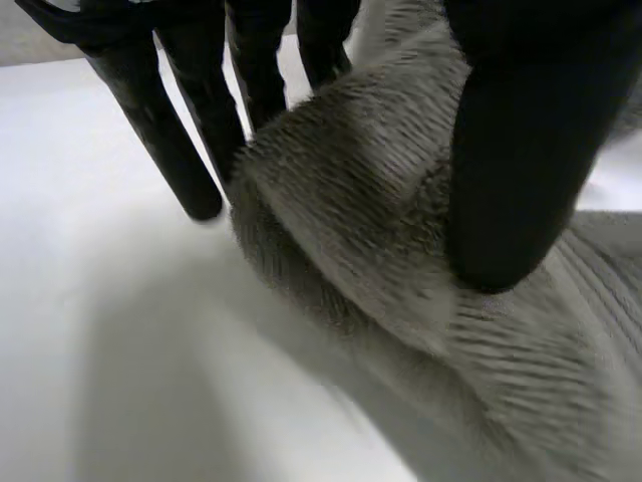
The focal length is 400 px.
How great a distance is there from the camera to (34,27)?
1.684 feet

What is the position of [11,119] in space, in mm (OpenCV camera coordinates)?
(-280, -112, 353)

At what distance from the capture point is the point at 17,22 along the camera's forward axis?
1.642ft

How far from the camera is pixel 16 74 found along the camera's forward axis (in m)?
0.478

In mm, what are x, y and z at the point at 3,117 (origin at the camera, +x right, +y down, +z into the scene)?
(-290, -115, 356)

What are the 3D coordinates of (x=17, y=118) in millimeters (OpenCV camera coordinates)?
(-277, -114, 355)

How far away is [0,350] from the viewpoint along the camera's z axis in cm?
15.8

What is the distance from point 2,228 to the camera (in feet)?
0.715

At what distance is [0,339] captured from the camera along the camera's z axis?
16.2 cm

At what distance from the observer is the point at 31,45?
519 mm

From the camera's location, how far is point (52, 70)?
49.4 centimetres

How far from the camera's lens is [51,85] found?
439 mm
